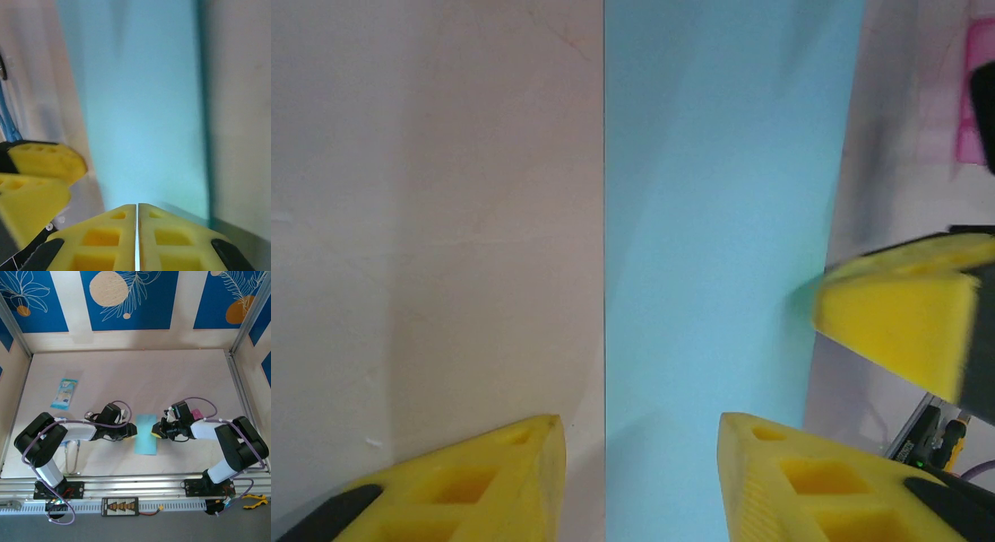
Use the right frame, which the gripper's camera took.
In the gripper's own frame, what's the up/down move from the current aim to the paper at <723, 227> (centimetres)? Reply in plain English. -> According to the wrist camera, the paper at <723, 227> sits relative to the claw's center line at 3.0 cm up.
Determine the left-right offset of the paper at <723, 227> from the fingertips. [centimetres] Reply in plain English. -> The off-center distance of the paper at <723, 227> from the gripper centerline is 2.3 cm right.
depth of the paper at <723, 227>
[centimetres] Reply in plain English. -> The paper at <723, 227> is at a depth of 12.2 cm.
